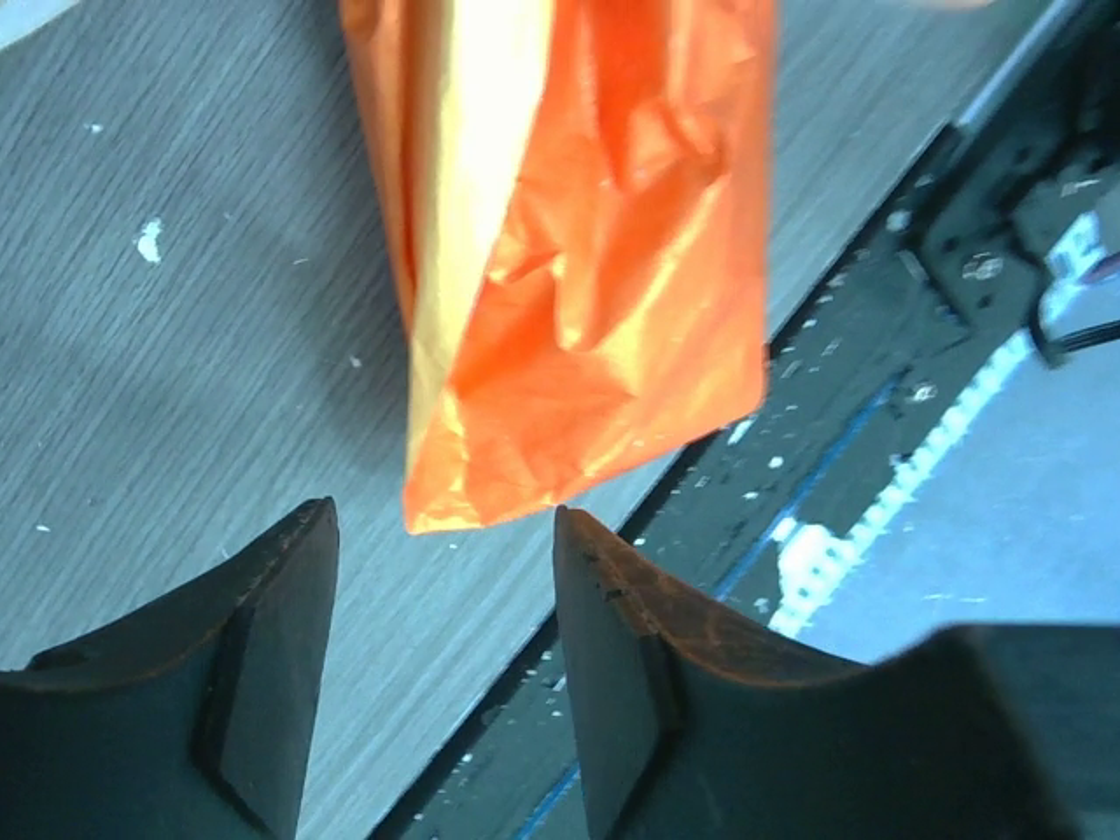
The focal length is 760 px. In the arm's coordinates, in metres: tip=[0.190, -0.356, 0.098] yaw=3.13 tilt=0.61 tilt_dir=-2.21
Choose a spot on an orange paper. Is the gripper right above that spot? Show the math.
Orange paper: pixel (566, 114)
Spot straight below the gripper: (334, 385)
Gap right in the picture: about 0.040 m
Gap up in the picture: about 0.073 m
Picture right, in the arm's axes = (cos(yaw), sin(yaw)) = (cos(3.13), sin(3.13)) = (-1.000, 0.012)
Picture up, in the arm's axes = (-sin(yaw), cos(yaw)) = (-0.012, -1.000)
Move = gap right * picture right + gap up * picture up = 0.040 * (-1.000, 0.012) + 0.073 * (-0.012, -1.000) = (-0.041, -0.073) m
Target = tip + move = (0.190, -0.356) + (-0.041, -0.073) = (0.149, -0.429) m
Distance to move = sqrt((-0.041)^2 + (-0.073)^2) = 0.084 m
Lined up (within 0.02 m)? 0.084 >= 0.02, so no
